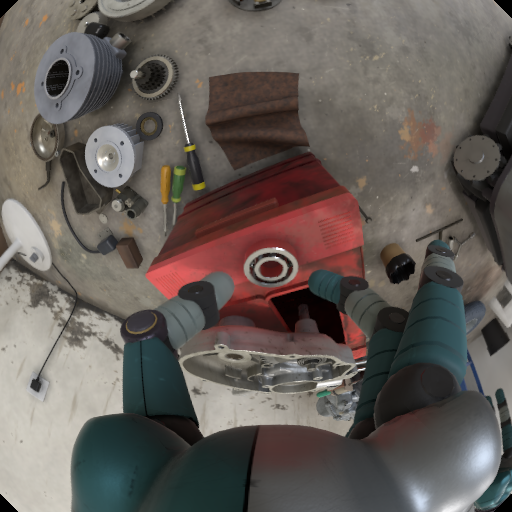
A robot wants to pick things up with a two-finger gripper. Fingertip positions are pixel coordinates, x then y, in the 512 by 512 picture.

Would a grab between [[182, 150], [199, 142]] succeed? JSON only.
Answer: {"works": true}

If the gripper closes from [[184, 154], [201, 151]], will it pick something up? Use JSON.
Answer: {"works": true}

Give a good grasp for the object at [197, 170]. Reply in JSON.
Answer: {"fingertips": [[177, 153], [206, 148]]}

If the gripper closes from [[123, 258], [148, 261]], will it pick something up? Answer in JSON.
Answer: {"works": true}

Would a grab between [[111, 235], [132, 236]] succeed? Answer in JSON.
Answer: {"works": false, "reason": "blocked"}

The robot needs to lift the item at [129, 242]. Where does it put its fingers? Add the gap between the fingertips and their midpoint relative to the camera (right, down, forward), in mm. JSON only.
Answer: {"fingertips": [[118, 240], [139, 244]], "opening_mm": 64, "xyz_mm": [-314, -34, 453]}

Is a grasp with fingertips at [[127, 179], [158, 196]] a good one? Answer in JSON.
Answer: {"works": false, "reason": "misses"}

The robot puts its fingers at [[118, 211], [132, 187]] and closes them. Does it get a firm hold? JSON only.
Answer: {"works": true}

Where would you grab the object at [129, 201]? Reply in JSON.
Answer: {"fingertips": [[116, 195], [144, 212]]}

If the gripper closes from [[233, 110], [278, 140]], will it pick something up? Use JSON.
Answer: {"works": false, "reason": "too_narrow"}

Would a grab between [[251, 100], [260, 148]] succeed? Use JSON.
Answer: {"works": true}

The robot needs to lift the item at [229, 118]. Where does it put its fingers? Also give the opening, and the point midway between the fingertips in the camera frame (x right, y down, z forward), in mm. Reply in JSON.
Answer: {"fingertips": [[250, 99], [262, 149]], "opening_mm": 90, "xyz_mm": [0, -214, 297]}

